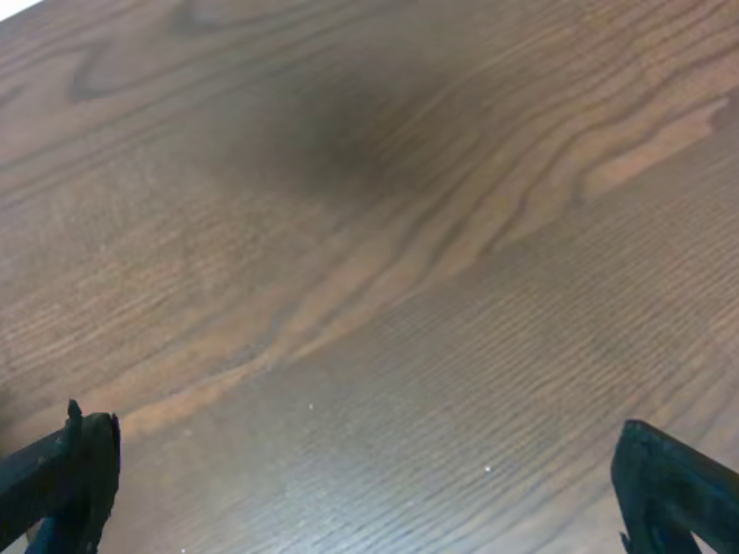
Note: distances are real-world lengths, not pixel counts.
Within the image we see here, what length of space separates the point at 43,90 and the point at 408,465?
1.246 ft

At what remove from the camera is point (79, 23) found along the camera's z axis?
0.383 metres

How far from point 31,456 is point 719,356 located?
13.89 inches

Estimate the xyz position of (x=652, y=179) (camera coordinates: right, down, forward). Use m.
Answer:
(0.187, -0.065, 0.331)

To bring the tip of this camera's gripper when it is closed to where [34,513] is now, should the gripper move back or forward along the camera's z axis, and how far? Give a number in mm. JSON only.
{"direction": "back", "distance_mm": 22}

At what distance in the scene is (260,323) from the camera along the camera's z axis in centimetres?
32.7

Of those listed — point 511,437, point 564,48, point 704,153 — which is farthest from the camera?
point 564,48

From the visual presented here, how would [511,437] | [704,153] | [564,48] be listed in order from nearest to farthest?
[511,437]
[704,153]
[564,48]

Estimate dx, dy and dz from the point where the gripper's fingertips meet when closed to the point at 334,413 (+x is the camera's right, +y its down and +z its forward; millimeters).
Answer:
(-21, 51, 218)

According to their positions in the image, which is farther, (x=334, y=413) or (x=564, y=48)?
(x=564, y=48)

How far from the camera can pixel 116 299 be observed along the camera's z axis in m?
0.337

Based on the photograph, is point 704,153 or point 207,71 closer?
point 704,153

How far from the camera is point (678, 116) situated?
13.34 inches

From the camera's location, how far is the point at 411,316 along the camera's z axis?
0.322 meters

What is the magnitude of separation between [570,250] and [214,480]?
0.883ft

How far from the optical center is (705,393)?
0.302m

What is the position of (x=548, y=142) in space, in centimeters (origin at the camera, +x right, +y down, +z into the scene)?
(12.2, -9.2, 34.0)

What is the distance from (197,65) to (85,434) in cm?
34.6

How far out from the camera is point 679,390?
0.304m

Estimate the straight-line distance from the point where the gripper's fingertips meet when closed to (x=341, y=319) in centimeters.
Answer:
23.0

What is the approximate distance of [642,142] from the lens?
1.104ft

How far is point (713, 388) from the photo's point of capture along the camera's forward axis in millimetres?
303

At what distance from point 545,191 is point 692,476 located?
0.284 metres

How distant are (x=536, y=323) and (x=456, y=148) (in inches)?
5.10

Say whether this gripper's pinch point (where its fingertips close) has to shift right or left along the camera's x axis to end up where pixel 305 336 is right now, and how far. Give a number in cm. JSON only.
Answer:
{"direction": "left", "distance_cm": 4.0}

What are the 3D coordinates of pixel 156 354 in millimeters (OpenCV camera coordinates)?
(-141, 51, 327)

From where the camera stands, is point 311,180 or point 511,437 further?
point 311,180
